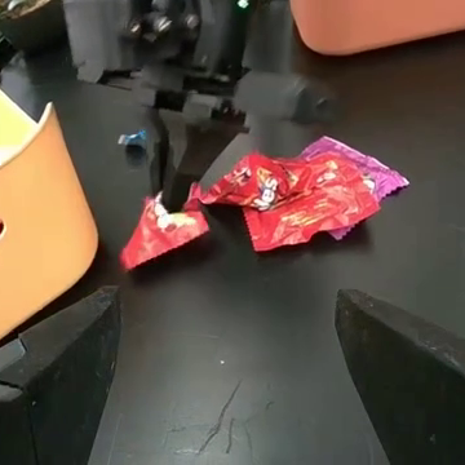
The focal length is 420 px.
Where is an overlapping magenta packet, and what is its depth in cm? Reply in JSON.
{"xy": [381, 176], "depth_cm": 29.6}
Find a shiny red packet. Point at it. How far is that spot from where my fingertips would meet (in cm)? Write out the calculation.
Where the fingertips would meet: pixel (230, 309), depth ≈ 11.0 cm
Shiny red packet: pixel (168, 230), depth ≈ 28.2 cm
Ahead = object depth − fingertip depth = 28.2 − 11.0 = 17.2 cm
Right of the fingertips ≈ -2.5 cm
Down from the fingertips ≈ -2.3 cm
Straight-line distance = √(ahead² + right² + down²) = √(17.2² + (-2.5)² + (-2.3)²) = 17.5 cm
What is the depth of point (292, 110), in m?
0.199
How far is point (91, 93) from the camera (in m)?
0.487
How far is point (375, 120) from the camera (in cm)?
34.3
